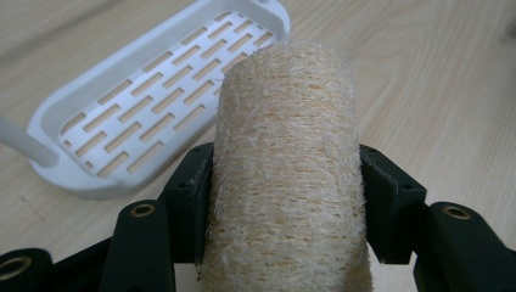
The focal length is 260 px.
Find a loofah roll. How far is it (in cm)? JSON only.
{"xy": [285, 242], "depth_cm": 5.3}
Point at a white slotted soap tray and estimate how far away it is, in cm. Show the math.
Location: (118, 121)
Edges: (41, 175), (287, 17)
Size in pixels = sqrt((287 - 41)^2 + (175 - 17)^2) = 292 px
Real size ≈ 16.0 cm
Depth = focal length * real size / size in pixels = 260 * 16.0 / 292 = 14.2 cm
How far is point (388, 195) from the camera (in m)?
0.068
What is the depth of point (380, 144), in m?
0.154
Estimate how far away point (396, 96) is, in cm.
17.1
